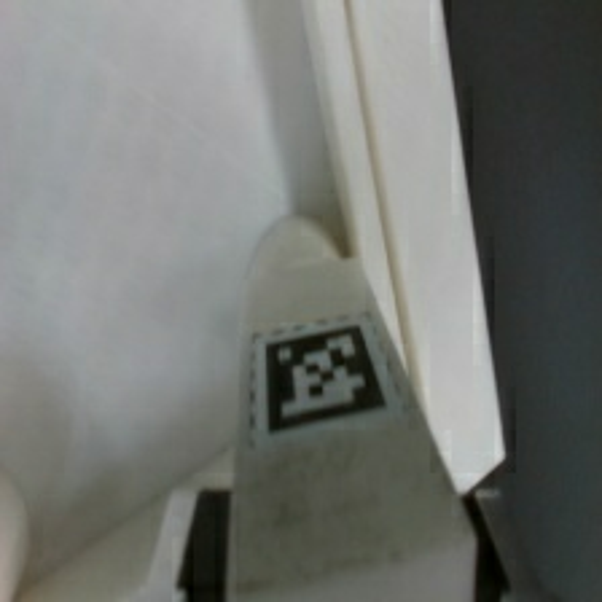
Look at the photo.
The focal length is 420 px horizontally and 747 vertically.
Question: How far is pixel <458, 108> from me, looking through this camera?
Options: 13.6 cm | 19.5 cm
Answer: 13.6 cm

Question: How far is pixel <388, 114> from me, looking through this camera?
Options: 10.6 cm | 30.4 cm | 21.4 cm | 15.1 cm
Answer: 10.6 cm

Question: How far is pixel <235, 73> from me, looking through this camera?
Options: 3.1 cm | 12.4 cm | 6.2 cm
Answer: 12.4 cm

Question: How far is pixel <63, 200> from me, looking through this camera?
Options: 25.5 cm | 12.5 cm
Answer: 12.5 cm

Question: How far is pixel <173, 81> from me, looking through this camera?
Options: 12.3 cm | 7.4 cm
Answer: 12.3 cm

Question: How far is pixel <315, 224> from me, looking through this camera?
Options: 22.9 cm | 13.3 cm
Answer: 13.3 cm

